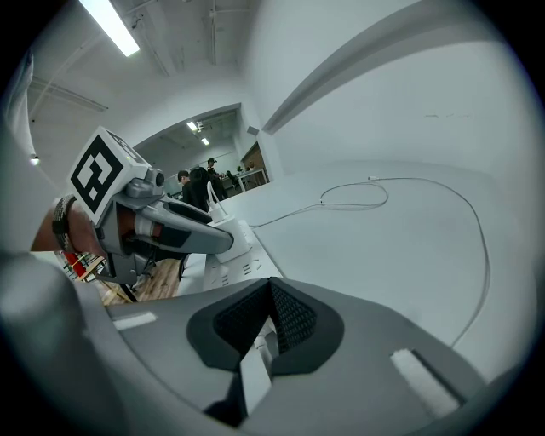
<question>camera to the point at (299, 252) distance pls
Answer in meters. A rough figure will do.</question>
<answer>0.19 meters.</answer>
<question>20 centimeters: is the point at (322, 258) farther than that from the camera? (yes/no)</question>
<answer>No.</answer>
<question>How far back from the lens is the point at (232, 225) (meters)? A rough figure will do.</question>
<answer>0.16 meters.</answer>
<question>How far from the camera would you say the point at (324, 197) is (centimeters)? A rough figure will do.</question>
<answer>34 centimeters.</answer>
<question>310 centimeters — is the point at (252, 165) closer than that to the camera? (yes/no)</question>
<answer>No.</answer>
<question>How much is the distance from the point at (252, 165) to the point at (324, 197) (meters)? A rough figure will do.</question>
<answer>4.50 meters.</answer>
